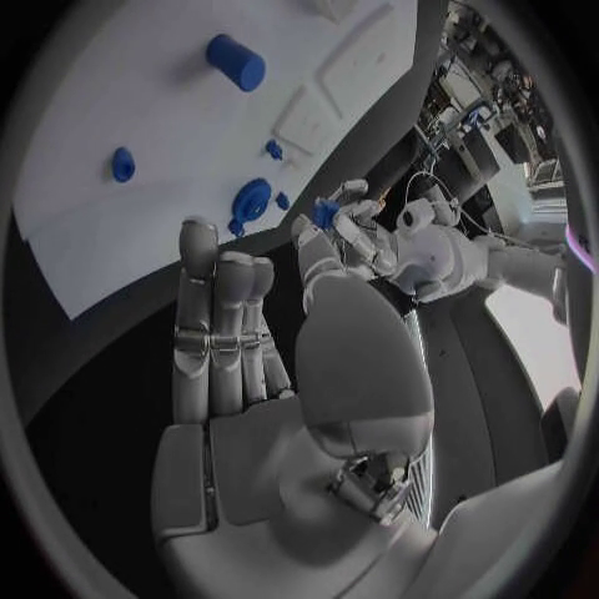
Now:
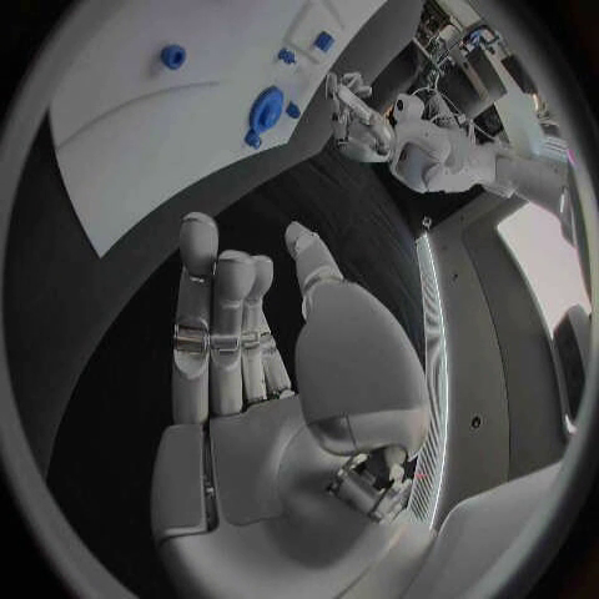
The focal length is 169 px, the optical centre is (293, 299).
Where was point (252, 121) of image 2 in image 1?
[235, 211]
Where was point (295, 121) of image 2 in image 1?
[284, 211]
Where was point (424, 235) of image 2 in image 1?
[413, 311]
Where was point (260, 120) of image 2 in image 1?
[243, 211]
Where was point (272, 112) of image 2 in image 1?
[257, 204]
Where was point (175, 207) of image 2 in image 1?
[152, 283]
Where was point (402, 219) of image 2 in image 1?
[392, 295]
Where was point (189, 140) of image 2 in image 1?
[163, 230]
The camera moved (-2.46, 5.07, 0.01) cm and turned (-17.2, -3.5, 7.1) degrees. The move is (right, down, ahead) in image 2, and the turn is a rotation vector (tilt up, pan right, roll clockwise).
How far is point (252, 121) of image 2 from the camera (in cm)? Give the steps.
Match in image 1: (235, 211)
Lens distortion: too large to triangulate
Depth by eye: about 16.7 cm
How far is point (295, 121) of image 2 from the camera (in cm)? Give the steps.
Match in image 1: (284, 211)
Lens distortion: too large to triangulate
Depth by eye: about 26.8 cm
